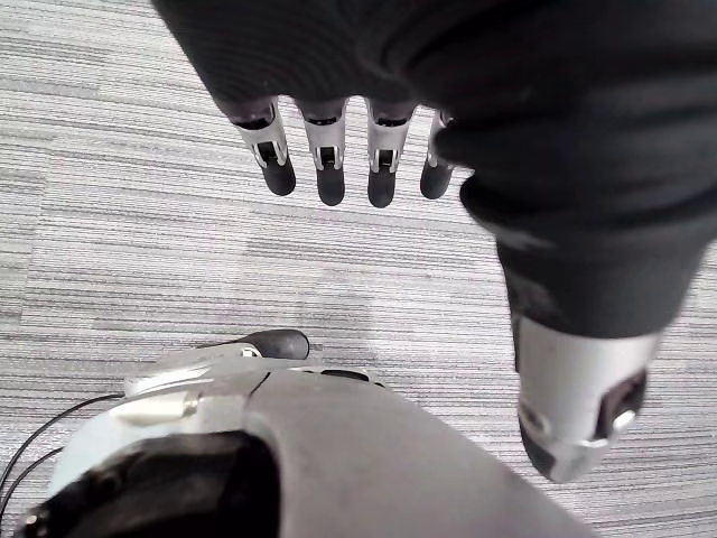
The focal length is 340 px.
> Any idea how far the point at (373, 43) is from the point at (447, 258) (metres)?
0.622 metres
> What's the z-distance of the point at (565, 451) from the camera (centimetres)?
8.7 centimetres
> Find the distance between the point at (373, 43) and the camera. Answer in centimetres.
6.2 centimetres
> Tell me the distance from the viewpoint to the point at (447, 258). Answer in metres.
0.665 metres
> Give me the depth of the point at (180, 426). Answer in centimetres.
13.0 centimetres
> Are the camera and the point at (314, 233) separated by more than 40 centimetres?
yes
